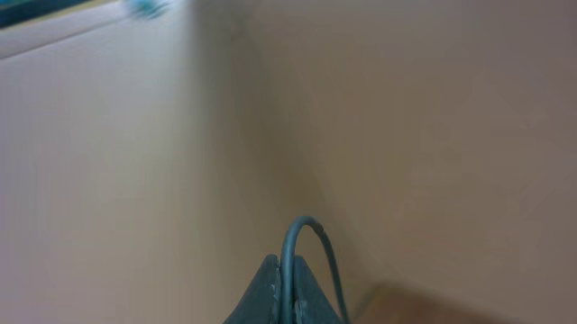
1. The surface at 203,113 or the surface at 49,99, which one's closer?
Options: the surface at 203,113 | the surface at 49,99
the surface at 49,99
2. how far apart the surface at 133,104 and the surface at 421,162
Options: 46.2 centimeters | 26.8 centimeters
46.2 centimeters
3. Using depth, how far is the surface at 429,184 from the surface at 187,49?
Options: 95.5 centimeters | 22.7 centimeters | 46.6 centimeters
46.6 centimeters
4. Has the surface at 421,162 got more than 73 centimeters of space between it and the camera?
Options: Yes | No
No
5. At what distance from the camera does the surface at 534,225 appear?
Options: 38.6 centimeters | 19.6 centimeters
38.6 centimeters
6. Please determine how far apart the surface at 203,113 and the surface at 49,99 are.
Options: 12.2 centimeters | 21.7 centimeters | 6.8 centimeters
21.7 centimeters
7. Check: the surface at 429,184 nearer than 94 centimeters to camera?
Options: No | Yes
Yes
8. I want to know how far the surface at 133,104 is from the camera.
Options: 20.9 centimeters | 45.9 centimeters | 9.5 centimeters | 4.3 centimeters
45.9 centimeters
